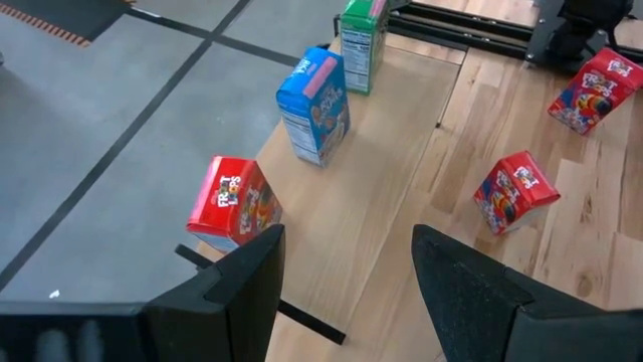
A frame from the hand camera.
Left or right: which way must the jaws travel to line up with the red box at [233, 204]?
Left.
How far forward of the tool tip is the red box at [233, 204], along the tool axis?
Roughly 150 millimetres.
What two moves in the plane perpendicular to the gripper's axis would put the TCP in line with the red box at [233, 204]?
Left: 85 millimetres, then down: 53 millimetres.
